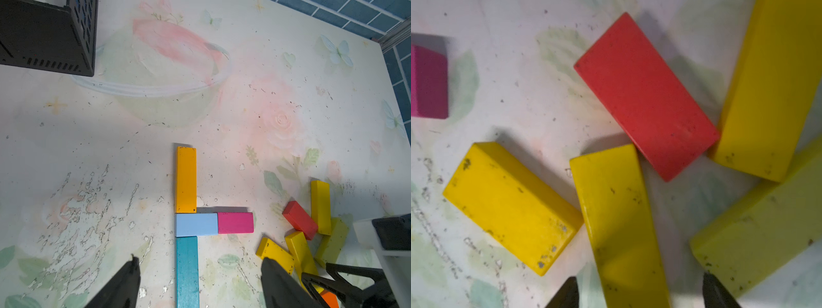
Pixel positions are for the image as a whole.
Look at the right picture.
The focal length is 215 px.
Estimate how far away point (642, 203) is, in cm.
9.4
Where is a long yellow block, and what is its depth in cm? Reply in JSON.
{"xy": [621, 238], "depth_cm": 9.7}
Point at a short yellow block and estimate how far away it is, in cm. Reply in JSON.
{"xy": [512, 207], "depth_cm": 9.8}
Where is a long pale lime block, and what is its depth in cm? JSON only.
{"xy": [797, 201], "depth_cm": 8.9}
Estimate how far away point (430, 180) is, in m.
0.114
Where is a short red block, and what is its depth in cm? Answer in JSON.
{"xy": [645, 96], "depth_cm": 8.7}
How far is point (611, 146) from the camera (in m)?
0.106
